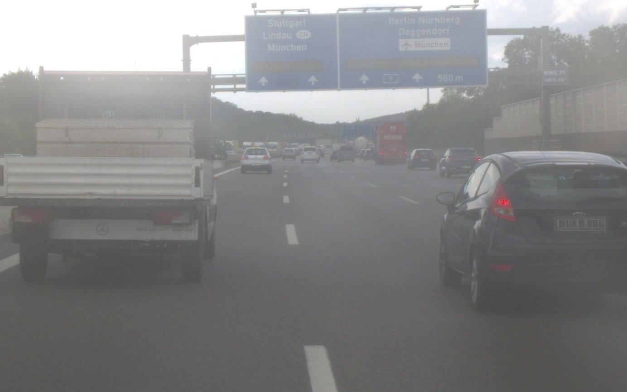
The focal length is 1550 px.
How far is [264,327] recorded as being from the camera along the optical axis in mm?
13111

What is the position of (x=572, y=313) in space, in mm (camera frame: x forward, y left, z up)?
(12170, -2021, -906)

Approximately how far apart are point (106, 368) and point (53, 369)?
1.25 ft

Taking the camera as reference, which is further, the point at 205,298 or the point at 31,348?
the point at 205,298

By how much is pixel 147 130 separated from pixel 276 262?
15.8ft

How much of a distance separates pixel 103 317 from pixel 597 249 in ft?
14.4

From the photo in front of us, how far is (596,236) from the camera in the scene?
12235 mm

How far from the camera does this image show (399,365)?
10.9 metres

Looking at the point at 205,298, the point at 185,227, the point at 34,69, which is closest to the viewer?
the point at 185,227

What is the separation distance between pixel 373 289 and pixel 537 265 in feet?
16.1

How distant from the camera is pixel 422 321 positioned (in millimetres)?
13586

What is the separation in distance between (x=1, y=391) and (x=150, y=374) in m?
1.09

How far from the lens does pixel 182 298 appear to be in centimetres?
1538

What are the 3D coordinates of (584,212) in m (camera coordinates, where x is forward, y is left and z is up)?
(12.20, -2.12, -0.13)

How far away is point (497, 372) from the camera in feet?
34.8

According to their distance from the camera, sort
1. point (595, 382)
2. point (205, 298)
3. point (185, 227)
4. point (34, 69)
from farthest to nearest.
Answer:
point (34, 69) > point (205, 298) > point (185, 227) > point (595, 382)

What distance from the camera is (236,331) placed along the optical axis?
12691 mm

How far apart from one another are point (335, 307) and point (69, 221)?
2827 millimetres

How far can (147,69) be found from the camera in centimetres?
1651

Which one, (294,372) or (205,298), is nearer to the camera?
(294,372)

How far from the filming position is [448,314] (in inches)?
559

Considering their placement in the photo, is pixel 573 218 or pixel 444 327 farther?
pixel 444 327

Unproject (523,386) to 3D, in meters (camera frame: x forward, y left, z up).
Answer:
(10.08, -1.36, -1.22)
